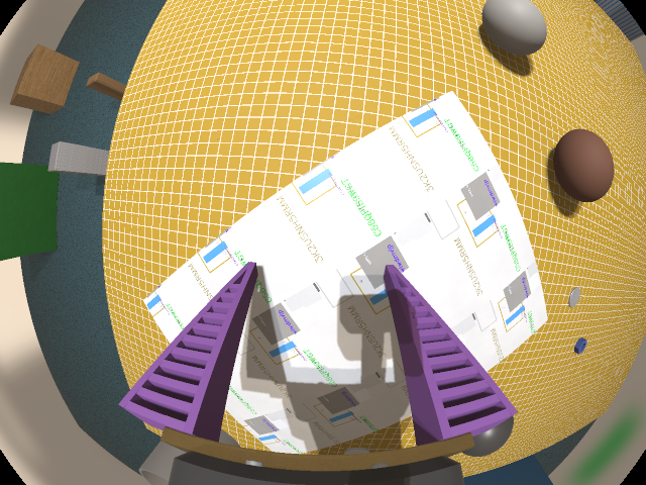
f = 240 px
Distance of the ball near (574, 167) from the lens? (Unit: metres) Round it.
0.09
Tell me how far into the scene the coin near (574, 297) sits, measured from the camera. (Unit: metres) Round it.
0.13
what depth is the surface at (288, 65) at
(Unit: metres) Round it.
0.13
What's the distance to the surface at (518, 213) from the camera position? (Unit: metres) Round it.
0.13
